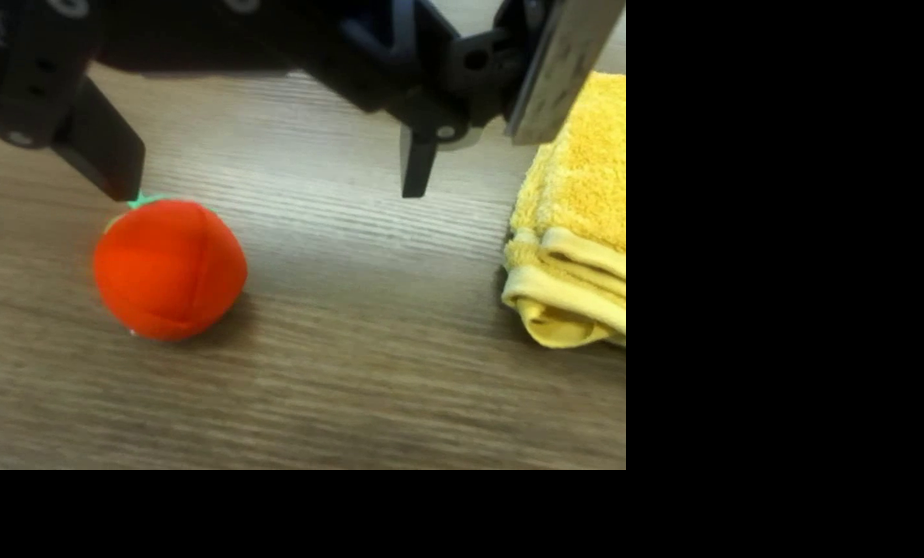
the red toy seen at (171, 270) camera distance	16.2 centimeters
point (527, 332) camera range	18.1 centimeters
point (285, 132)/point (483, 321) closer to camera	Point (483, 321)
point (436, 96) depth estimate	10.1 centimeters
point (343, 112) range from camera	27.7 centimeters
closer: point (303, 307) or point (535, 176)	Point (303, 307)
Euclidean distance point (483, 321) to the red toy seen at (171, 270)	11.8 centimeters
